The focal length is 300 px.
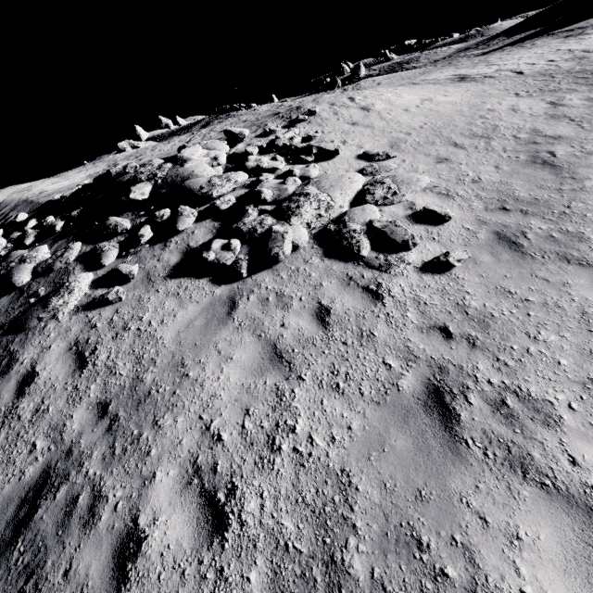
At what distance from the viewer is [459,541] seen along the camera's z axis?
9.45ft

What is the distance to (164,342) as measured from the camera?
5820mm

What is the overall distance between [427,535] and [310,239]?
5.68 metres

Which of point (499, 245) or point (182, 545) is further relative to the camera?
point (499, 245)

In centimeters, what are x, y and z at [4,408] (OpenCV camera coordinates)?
(-532, 203, 539)

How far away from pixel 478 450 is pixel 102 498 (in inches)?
189

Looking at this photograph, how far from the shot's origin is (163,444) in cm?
427

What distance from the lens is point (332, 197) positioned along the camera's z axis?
25.4ft

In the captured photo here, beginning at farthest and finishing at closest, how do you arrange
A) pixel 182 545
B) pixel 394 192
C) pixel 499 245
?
pixel 394 192
pixel 499 245
pixel 182 545

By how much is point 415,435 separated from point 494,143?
10.0 metres

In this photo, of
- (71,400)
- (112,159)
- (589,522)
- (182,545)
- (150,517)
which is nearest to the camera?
(589,522)

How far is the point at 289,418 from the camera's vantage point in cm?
423

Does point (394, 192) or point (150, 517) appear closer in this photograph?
point (150, 517)

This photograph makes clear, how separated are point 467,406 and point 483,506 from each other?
1.14 metres

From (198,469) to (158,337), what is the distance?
2866 millimetres

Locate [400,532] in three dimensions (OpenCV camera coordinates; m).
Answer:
(1.07, 2.43, 3.05)

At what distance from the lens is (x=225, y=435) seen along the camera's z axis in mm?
4199

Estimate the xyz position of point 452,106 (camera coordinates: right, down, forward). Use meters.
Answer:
(6.75, -8.24, 12.83)

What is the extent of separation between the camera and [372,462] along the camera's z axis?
362 cm

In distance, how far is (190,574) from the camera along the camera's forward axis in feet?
10.4

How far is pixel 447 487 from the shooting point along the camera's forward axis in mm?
3225

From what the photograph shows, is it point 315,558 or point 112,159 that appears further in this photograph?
point 112,159

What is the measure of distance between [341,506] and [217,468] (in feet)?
5.41
